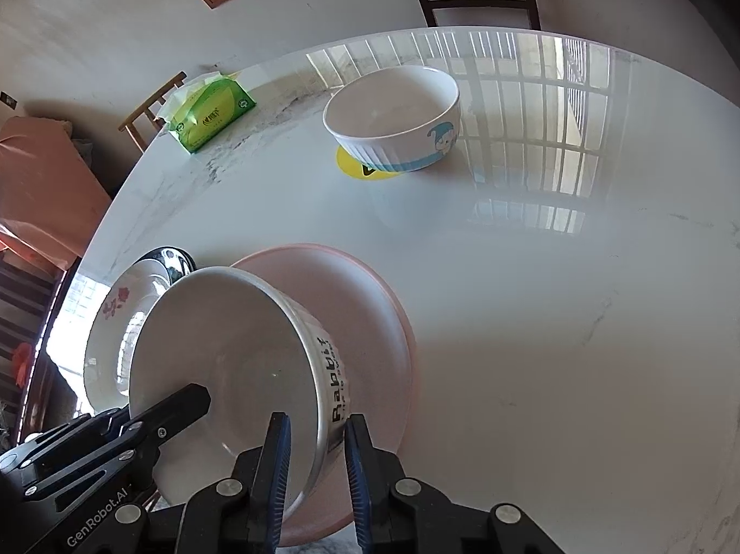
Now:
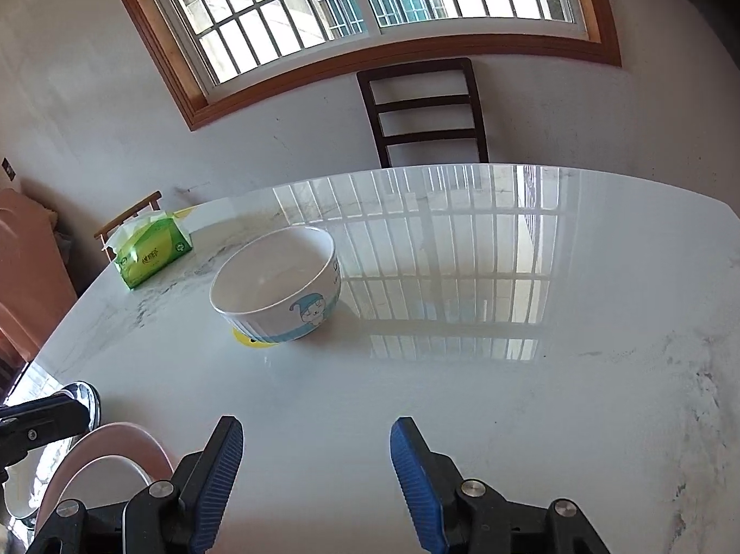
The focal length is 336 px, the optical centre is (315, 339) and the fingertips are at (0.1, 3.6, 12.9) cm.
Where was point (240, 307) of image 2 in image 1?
[370, 133]
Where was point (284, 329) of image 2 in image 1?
[417, 155]
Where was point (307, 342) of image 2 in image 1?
[427, 174]
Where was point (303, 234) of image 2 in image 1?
[415, 71]
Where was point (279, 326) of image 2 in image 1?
[412, 152]
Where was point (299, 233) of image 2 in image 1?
[408, 69]
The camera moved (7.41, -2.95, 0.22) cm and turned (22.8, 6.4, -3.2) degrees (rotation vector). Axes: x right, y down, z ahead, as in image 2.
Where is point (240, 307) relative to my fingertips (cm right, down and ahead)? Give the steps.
Match in image 1: (370, 133)
Lens distortion: too large to triangulate
Estimated depth ≈ 28.8 cm
Right of the camera = (x − centre x) × depth ÷ focal length = (240 − 315) × 28.8 ÷ 336 = -6.4 cm
Down from the camera = (y − centre y) × depth ÷ focal length = (307 − 339) × 28.8 ÷ 336 = -2.7 cm
Offset = (right, down, depth) − fingertips = (-6.4, -2.7, 28.8) − (0.1, 3.6, 12.9) = (-6.5, -6.3, 15.9) cm
Between the fingers? no
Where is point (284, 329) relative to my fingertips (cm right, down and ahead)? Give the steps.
Match in image 1: (417, 155)
Lens distortion: too large to triangulate
Estimated depth ≈ 24.4 cm
Right of the camera = (x − centre x) × depth ÷ focal length = (284 − 315) × 24.4 ÷ 336 = -2.3 cm
Down from the camera = (y − centre y) × depth ÷ focal length = (329 − 339) × 24.4 ÷ 336 = -0.7 cm
Offset = (right, down, depth) − fingertips = (-2.3, -0.7, 24.4) − (0.1, 3.6, 12.9) = (-2.4, -4.3, 11.5) cm
Between the fingers? no
